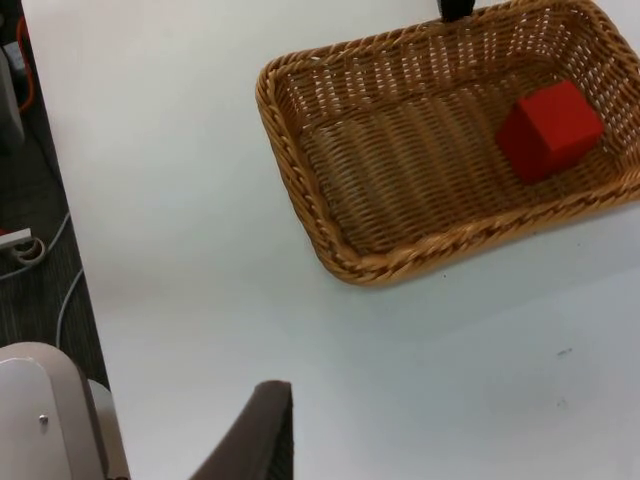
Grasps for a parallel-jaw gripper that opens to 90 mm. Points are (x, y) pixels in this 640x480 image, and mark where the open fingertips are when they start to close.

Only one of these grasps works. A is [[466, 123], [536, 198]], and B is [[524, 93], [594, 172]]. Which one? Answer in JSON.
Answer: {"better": "B", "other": "slips"}

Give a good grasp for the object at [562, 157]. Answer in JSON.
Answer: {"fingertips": [[510, 102], [580, 176]]}

